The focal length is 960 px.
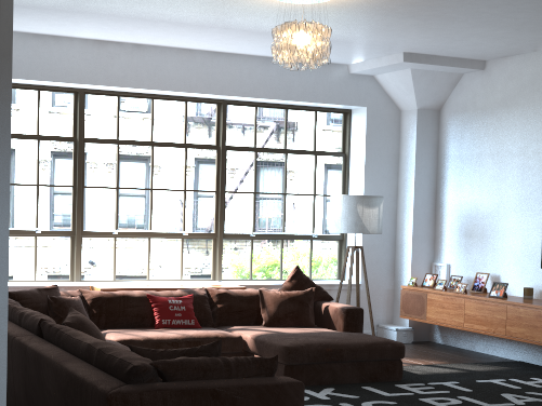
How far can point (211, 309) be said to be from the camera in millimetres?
8787

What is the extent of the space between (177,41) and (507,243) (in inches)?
150

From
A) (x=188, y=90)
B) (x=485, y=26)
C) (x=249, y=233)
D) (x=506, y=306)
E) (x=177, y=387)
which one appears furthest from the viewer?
(x=249, y=233)

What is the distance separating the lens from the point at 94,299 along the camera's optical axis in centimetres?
821

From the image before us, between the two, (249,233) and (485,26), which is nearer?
(485,26)

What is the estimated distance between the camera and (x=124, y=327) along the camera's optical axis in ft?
27.1

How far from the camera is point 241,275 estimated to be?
1038 cm

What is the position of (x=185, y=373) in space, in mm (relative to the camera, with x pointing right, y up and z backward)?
(-422, -843, -4691)

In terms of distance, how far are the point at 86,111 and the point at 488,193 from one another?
13.7 ft

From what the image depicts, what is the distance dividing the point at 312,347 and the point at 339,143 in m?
3.80

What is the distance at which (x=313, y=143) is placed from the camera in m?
10.8

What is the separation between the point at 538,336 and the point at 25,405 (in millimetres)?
4825

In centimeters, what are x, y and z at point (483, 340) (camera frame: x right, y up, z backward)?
(217, -142, -996)

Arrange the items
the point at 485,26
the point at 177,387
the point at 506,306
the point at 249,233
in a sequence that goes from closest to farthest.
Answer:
the point at 177,387, the point at 485,26, the point at 506,306, the point at 249,233

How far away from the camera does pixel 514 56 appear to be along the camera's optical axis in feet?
31.9

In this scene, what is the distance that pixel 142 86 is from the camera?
30.9 feet

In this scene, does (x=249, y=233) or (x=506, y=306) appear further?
(x=249, y=233)

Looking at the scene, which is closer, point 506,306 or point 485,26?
point 485,26

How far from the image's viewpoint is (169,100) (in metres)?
9.97

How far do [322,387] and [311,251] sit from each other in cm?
328

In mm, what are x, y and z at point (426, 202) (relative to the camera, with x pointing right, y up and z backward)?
(1696, -1, -10671)

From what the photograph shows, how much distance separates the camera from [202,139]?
400 inches

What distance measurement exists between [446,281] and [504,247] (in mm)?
668
